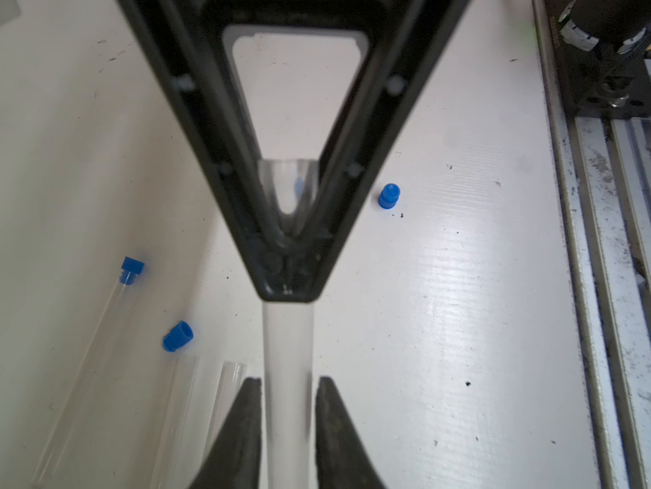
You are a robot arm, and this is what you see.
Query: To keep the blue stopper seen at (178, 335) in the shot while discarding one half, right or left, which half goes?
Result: Right
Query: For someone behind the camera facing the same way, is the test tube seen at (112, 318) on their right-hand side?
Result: No
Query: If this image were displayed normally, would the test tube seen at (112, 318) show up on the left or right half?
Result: Left
